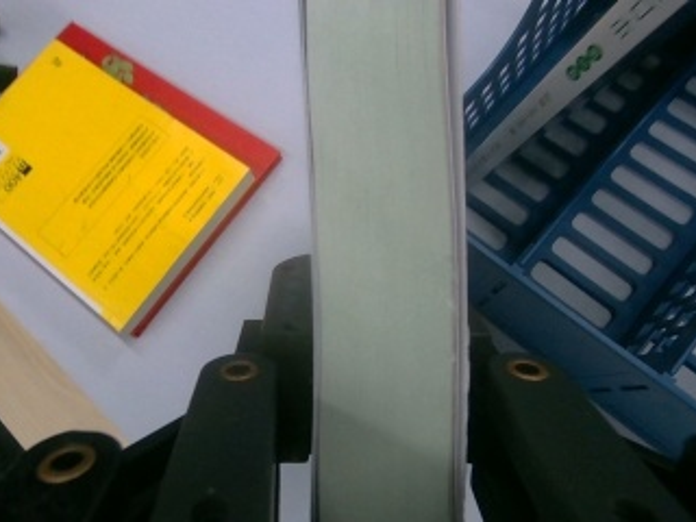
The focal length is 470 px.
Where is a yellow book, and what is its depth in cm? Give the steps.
Position in the image: (107, 188)
Opposite edges: (32, 253), (159, 108)
Size in pixels = sqrt((159 - 32)^2 + (253 - 108)^2) = 193 px
Actual size ≈ 14.4 cm
Depth = focal length * actual size / size in pixels = 470 * 14.4 / 193 = 35.1 cm
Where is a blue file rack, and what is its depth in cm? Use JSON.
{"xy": [620, 214], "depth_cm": 32.8}
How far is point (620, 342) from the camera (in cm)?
29.8
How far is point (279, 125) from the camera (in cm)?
38.2
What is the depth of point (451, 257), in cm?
6.9
